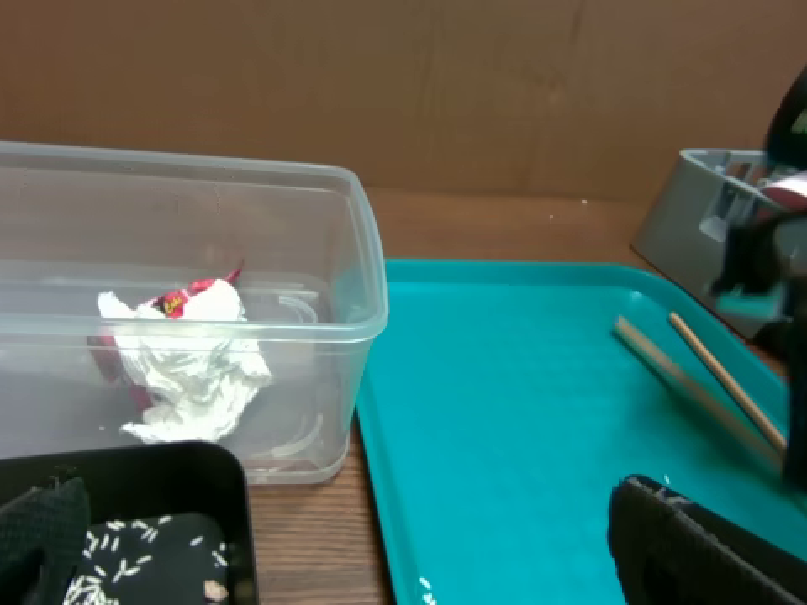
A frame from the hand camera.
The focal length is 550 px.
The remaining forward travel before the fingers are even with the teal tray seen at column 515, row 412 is 0.208 meters.
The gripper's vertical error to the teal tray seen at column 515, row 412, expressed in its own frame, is 0.140 meters down.
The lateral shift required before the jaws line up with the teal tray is 0.103 meters to the right.
